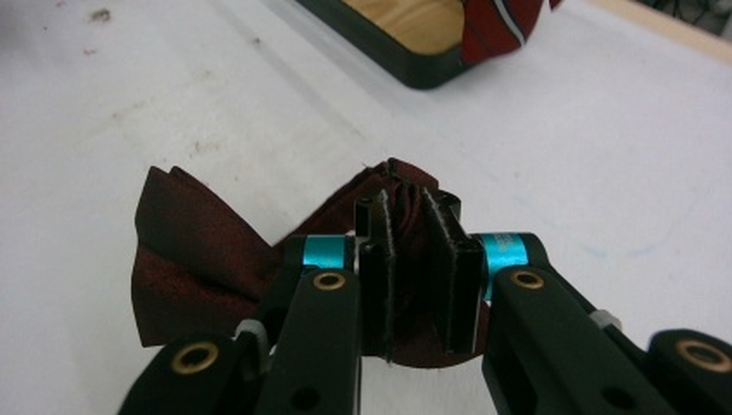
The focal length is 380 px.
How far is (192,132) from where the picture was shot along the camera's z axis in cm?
24.7

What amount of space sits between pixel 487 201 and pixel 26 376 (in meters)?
0.236

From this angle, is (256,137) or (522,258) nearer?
(522,258)

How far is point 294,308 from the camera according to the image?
61 mm

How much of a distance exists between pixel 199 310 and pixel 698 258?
22.8 cm

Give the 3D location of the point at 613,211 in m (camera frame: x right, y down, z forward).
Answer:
(0.134, 0.003, 0.202)

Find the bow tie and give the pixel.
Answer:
(194, 255)

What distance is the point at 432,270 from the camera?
95mm

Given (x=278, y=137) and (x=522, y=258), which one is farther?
(x=278, y=137)

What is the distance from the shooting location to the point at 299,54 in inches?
11.44

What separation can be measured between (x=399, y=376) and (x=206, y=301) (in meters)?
0.090

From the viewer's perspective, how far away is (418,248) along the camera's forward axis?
4.07 inches

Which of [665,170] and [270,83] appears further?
[270,83]

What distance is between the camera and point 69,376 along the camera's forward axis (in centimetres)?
16.6

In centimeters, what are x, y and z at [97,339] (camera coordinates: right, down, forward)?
(-12.6, 6.2, 17.4)

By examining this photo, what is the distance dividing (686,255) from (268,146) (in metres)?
0.236

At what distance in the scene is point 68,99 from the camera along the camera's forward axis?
10.68 inches

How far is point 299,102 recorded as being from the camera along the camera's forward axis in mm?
259
